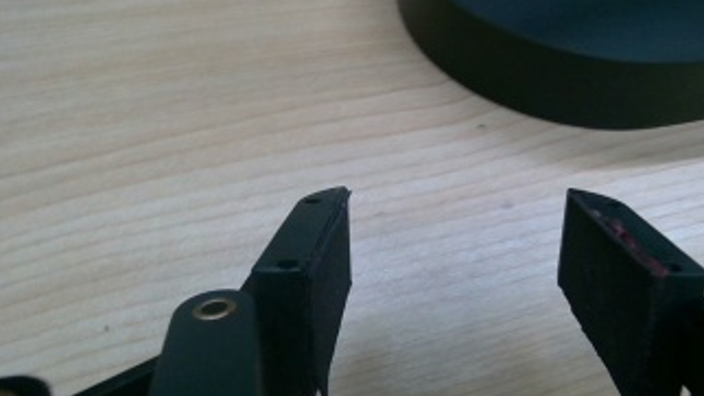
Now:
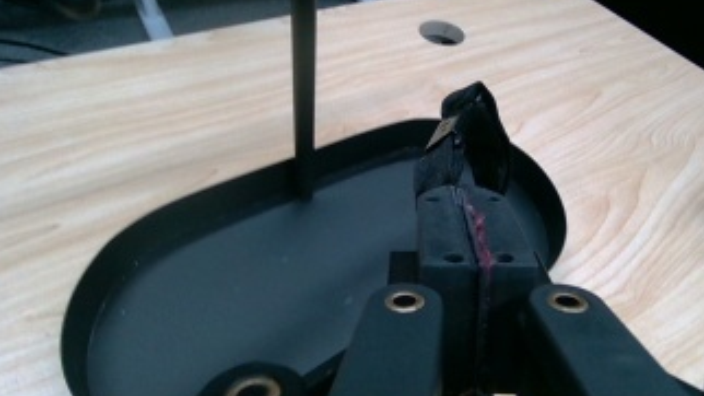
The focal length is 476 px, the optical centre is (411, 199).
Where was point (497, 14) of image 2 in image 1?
out of view
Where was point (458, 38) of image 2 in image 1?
out of view
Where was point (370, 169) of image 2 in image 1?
out of view
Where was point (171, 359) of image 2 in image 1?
[492, 1]
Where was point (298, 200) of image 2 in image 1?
out of view
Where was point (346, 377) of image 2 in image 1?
on the gripper
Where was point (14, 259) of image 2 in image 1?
out of view
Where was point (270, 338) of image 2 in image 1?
[617, 5]
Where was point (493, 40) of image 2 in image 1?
out of view
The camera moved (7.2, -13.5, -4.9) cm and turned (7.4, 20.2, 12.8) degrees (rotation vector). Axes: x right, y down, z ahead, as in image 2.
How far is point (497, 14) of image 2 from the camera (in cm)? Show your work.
Same point in image 1: out of view, so can't triangulate
Depth ≈ 54.9 cm
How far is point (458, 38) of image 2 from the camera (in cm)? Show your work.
Same point in image 1: out of view, so can't triangulate
Depth ≈ 50.1 cm
